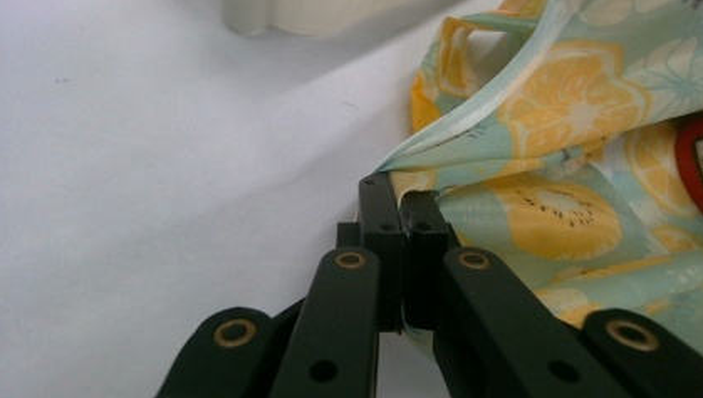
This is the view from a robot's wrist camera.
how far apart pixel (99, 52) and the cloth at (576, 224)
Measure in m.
About 0.164 m
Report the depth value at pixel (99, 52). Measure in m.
About 0.112 m
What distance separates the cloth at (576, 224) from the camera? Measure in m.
About 0.122 m
